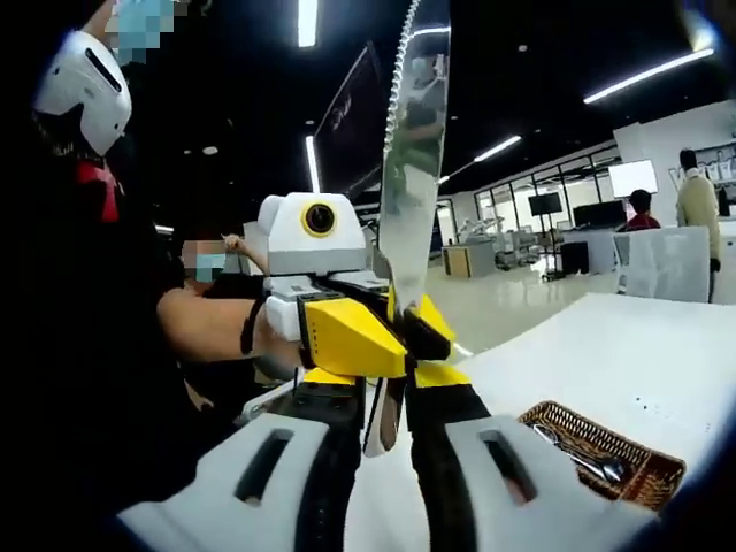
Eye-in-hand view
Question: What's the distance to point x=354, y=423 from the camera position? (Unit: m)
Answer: 0.07 meters.

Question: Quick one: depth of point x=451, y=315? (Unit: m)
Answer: 3.26 meters.

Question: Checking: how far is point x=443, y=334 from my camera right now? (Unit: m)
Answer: 0.08 meters.

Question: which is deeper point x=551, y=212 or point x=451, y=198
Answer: Point x=451, y=198.

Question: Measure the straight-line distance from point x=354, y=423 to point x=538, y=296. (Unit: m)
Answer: 3.84 meters.

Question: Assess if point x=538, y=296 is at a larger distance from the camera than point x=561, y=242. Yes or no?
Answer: No.

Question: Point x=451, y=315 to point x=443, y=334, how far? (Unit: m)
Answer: 3.42 meters.

